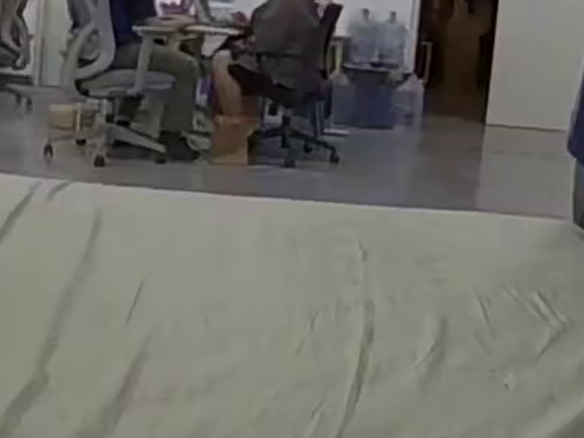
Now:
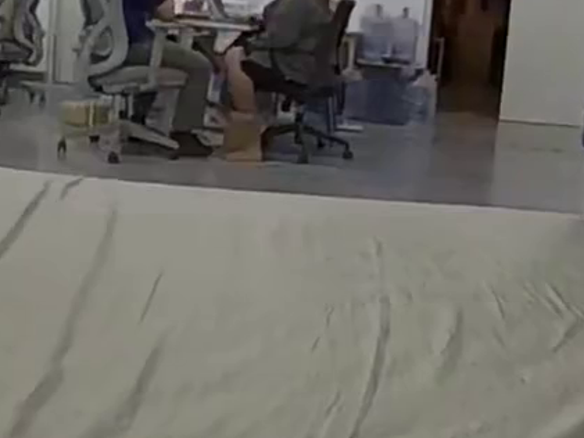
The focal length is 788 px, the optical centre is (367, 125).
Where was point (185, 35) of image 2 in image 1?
[172, 39]
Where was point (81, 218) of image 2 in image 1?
[67, 221]
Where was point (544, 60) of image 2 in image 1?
[530, 64]
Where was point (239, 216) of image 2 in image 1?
[224, 221]
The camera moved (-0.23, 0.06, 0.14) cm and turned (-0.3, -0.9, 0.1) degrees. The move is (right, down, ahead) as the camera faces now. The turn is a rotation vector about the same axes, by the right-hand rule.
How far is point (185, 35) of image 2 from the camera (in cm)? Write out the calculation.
In image 1: (172, 39)
Lens distortion: small
Corrected for the turn = (172, 39) rotated by (0.3, 0.9, -0.1) degrees = (185, 35)
Disparity in x = 185 - 185 = 0 px, too small to triangulate
Depth ≈ 429.6 cm
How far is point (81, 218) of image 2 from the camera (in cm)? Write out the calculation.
In image 1: (67, 221)
Lens distortion: too large to triangulate
Depth ≈ 110.9 cm
